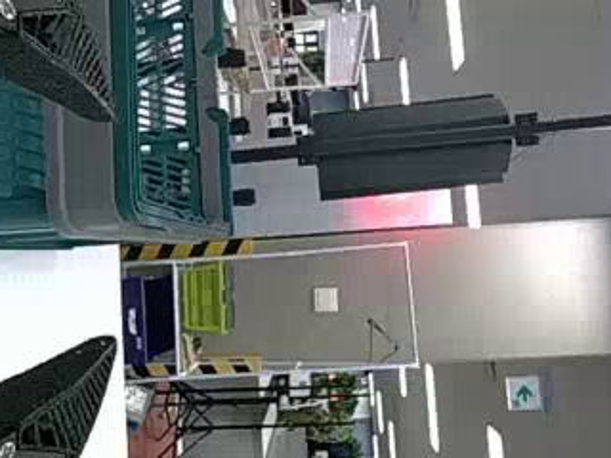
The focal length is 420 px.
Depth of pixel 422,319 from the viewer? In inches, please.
86 in
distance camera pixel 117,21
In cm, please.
27 cm
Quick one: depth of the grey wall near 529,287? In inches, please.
86 in
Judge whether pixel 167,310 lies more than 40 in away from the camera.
yes
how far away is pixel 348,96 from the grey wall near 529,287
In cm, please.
595 cm
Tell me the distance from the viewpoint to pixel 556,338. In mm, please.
2148 mm
